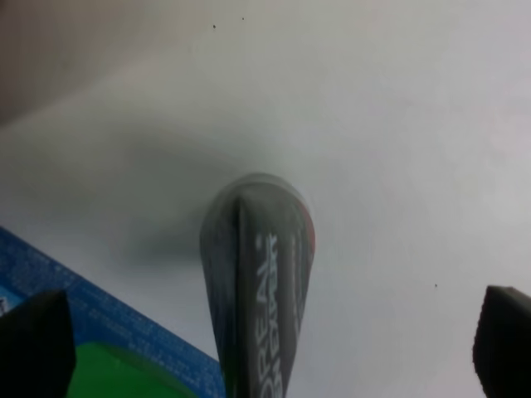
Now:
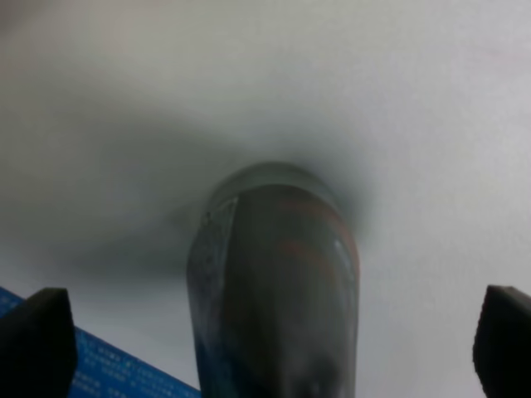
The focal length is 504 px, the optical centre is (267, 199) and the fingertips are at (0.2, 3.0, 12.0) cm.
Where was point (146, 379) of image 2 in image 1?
[164, 337]
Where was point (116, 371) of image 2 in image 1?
[143, 328]
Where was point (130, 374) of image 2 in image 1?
[153, 332]
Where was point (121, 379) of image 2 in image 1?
[146, 333]
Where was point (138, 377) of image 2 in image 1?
[158, 335]
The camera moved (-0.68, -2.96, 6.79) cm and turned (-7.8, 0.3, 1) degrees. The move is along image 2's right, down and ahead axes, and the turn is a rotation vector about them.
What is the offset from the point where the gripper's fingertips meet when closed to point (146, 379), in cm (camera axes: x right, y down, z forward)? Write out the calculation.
Match in image 1: (164, 337)
Lens distortion: small
Without the rotation = (164, 337) rotated by (7.8, -0.3, -1) degrees = (166, 267)
Parallax in y = 267 − 379 = -112 px
Pixels from centre = 267 − 199 = 68 px
Depth = (focal length × move down − pixels from centre × move ahead) ÷ parallax = (504 × (-2.96) − 68 × 6.79) ÷ (-112) = (-1491.84 − 461.72) ÷ (-112) = -1953.56 ÷ (-112) = 17.4 cm
Right of the camera = (x − centre x) × depth ÷ focal length = (146 − 267) × 17.4 ÷ 504 = -4.2 cm
Down from the camera = (y − centre y) × depth ÷ focal length = (379 − 199) × 17.4 ÷ 504 = 6.2 cm
Offset = (right, down, depth) − fingertips = (-4.2, 6.2, 17.4) − (0.2, 3.0, 12.0) = (-4.4, 3.2, 5.4) cm
Between the fingers? no
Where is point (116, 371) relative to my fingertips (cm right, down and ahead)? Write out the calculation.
Match in image 1: (143, 328)
Lens distortion: small
Without the rotation = (143, 328) rotated by (7.8, -0.3, -1) degrees = (145, 259)
Parallax in y = 259 − 371 = -112 px
Pixels from centre = 259 − 199 = 60 px
Depth = (focal length × move down − pixels from centre × move ahead) ÷ parallax = (504 × (-2.96) − 60 × 6.79) ÷ (-112) = (-1491.84 − 407.4) ÷ (-112) = -1899.24 ÷ (-112) = 17.0 cm
Right of the camera = (x − centre x) × depth ÷ focal length = (116 − 267) × 17.0 ÷ 504 = -5.1 cm
Down from the camera = (y − centre y) × depth ÷ focal length = (371 − 199) × 17.0 ÷ 504 = 5.8 cm
Offset = (right, down, depth) − fingertips = (-5.1, 5.8, 17.0) − (0.2, 3.0, 12.0) = (-5.3, 2.8, 5.0) cm
Between the fingers? no
